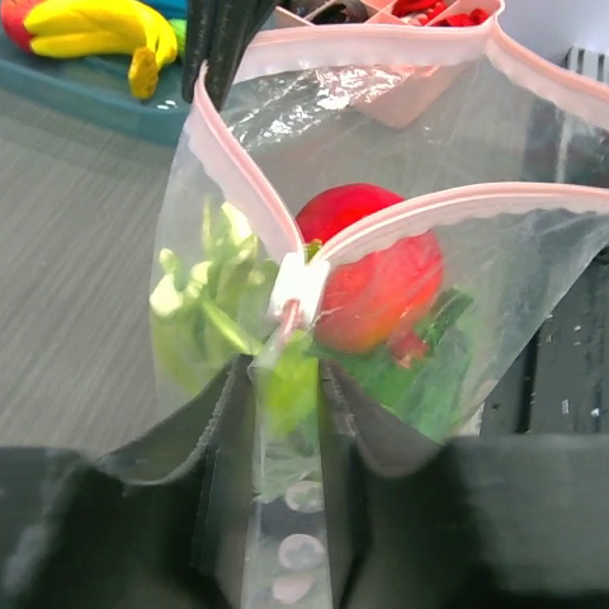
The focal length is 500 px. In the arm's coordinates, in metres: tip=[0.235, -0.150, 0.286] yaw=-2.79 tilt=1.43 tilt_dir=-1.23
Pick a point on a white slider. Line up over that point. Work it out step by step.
White slider: pixel (298, 286)
Going straight down, the gripper lands at: (285, 368)
Offset right in the image ≈ 0.002 m
Offset up in the image ≈ 0.006 m
Image right, in the arm's axes = (cos(yaw), sin(yaw)) = (cos(-2.79), sin(-2.79)) = (-0.939, -0.344)
Image up, in the arm's axes = (-sin(yaw), cos(yaw)) = (0.344, -0.939)
Move = offset right × image right + offset up × image up = 0.002 × (-0.939, -0.344) + 0.006 × (0.344, -0.939) = (0.000, -0.006) m
Target = tip + move = (0.235, -0.150) + (0.000, -0.006) = (0.235, -0.156) m
Length of the move = √(0.000² + (-0.006)²) = 0.006 m
Lined up to begin with (within 0.02 m)? 0.006 < 0.02, so yes
